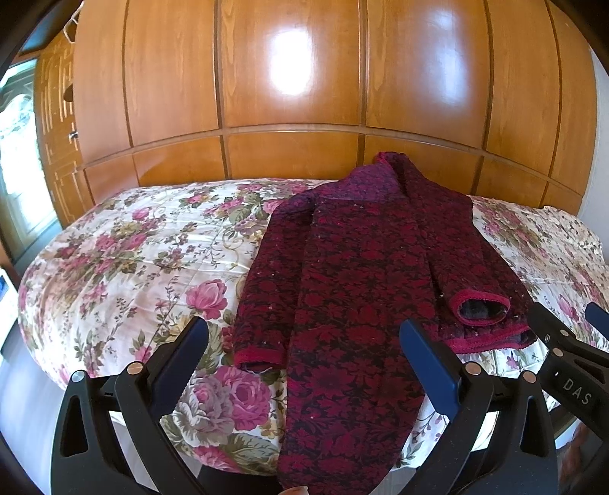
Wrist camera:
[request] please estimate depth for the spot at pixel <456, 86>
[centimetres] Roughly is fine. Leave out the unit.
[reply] 40
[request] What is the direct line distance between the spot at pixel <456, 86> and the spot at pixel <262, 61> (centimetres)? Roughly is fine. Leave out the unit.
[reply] 51
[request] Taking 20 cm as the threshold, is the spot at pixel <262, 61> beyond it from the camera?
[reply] Yep.
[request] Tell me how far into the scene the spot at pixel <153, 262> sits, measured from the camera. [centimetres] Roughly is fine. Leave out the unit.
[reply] 33
